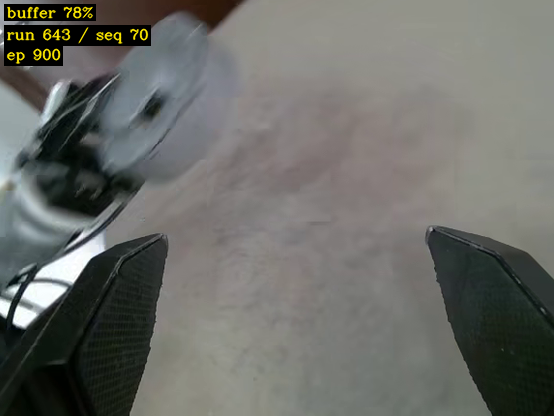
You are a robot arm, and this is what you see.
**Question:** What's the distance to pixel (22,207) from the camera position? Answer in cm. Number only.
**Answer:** 24.4

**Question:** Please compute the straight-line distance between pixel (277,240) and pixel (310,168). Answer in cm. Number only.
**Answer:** 6.1

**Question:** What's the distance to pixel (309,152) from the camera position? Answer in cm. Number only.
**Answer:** 30.0

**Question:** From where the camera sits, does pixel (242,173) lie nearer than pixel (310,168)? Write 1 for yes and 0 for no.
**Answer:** 0

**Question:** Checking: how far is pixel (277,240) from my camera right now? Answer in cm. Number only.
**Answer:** 26.7

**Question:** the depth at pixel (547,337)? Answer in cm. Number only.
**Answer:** 6.2

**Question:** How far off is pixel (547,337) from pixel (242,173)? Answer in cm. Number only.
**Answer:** 29.3

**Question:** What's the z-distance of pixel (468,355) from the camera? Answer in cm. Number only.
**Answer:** 8.3

